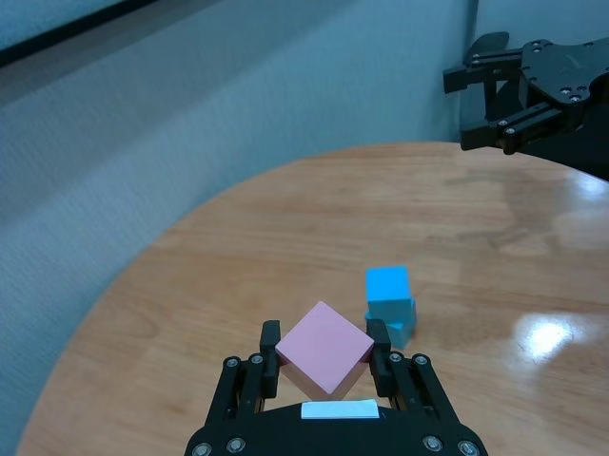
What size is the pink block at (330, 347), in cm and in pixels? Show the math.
Actual size ≈ 3.6 cm
Opposite edges: (296, 385), (352, 324)
Size in the image = sqrt((352 - 296)^2 + (385 - 324)^2) = 83 px
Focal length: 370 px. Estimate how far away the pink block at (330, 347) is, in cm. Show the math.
Distance = focal length * actual size / size in the image = 370 * 3.6 / 83 = 16.0 cm
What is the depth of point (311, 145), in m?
0.706
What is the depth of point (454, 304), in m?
0.310
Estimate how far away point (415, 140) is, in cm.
108.5
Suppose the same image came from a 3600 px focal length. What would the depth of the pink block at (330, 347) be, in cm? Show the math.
Distance = focal length * actual size / size in the image = 3600 * 3.6 / 83 = 156.1 cm
